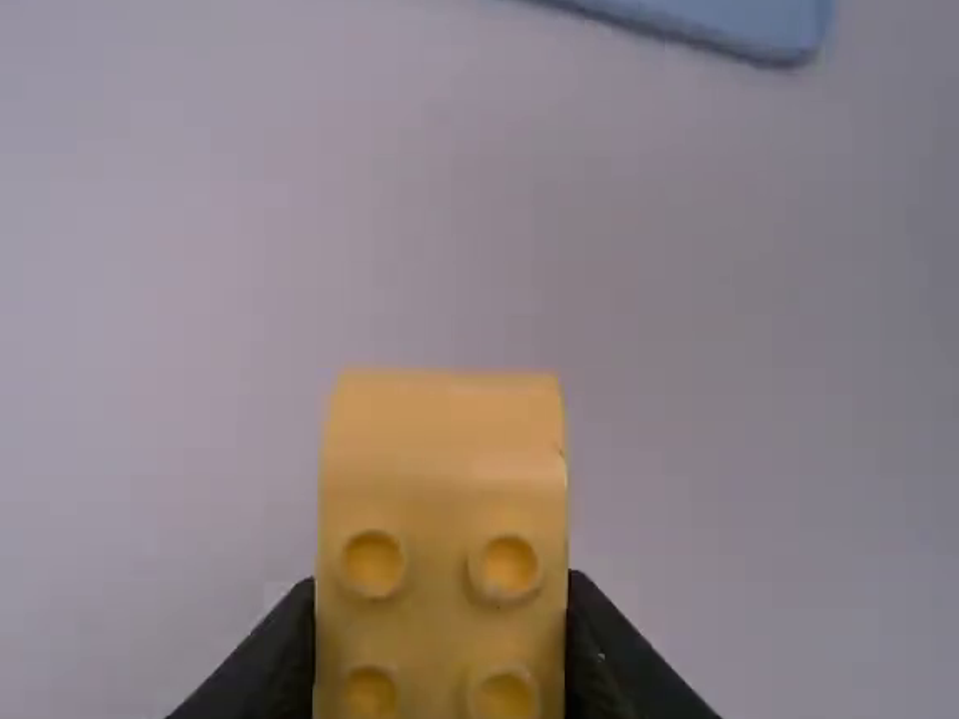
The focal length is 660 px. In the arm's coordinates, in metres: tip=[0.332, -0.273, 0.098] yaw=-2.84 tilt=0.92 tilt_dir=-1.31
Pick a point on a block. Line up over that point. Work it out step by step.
Block: pixel (441, 525)
Spot straight below the gripper: (442, 611)
Error right in the picture ≈ 0.000 m
Error up in the picture ≈ 0.009 m
Picture right, in the arm's axes = (cos(yaw), sin(yaw)) = (cos(-2.84), sin(-2.84)) = (-0.955, -0.297)
Picture up, in the arm's axes = (-sin(yaw), cos(yaw)) = (0.297, -0.955)
Move = error right × picture right + error up × picture up = 0.000 × (-0.955, -0.297) + 0.009 × (0.297, -0.955) = (0.003, -0.009) m
New position = tip + move = (0.332, -0.273) + (0.003, -0.009) = (0.335, -0.282) m
Distance to move = √(0.003² + (-0.009)²) = 0.009 m
Lined up before moving (within 0.02 m)? 0.009 < 0.02, so yes
